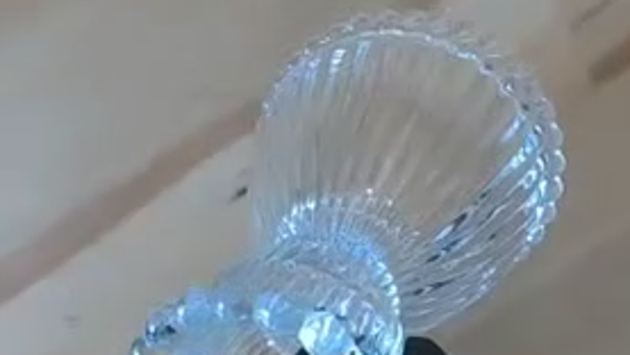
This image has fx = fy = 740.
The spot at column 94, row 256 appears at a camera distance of 191 millimeters.
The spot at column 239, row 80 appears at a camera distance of 180 millimeters.
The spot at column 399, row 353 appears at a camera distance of 98 millimeters.
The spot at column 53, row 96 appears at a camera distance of 174 millimeters.
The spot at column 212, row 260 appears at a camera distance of 197 millimeters.
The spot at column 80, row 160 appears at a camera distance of 181 millimeters.
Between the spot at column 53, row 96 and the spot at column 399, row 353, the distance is 114 millimeters.
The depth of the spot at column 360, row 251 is 132 millimeters.
